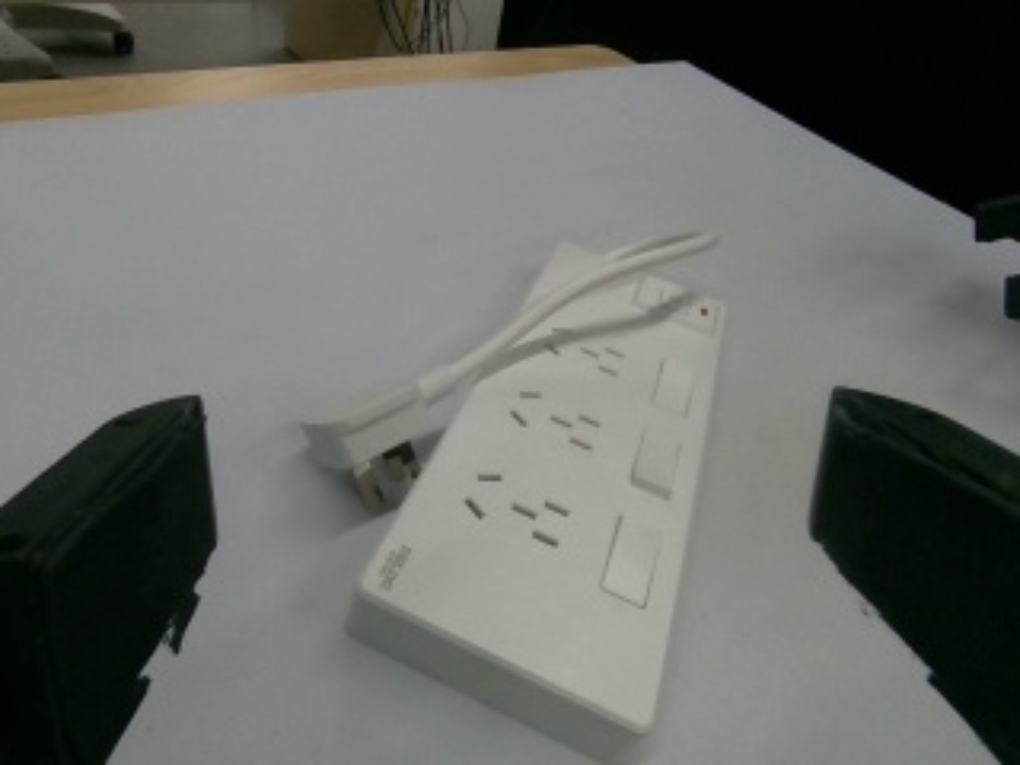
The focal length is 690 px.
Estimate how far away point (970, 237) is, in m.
0.49
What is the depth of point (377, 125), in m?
0.45
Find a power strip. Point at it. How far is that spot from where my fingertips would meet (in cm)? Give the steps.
Where the fingertips would meet: pixel (499, 428), depth ~ 11.4 cm
Power strip: pixel (517, 588), depth ~ 19.6 cm
Ahead = object depth - fingertip depth = 19.6 - 11.4 = 8.2 cm
Right of the fingertips ~ 1.2 cm
Down from the fingertips ~ 5.1 cm
Straight-line distance = sqrt(ahead**2 + right**2 + down**2) = sqrt(8.2**2 + 1.2**2 + 5.1**2) = 9.7 cm
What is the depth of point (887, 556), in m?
0.08
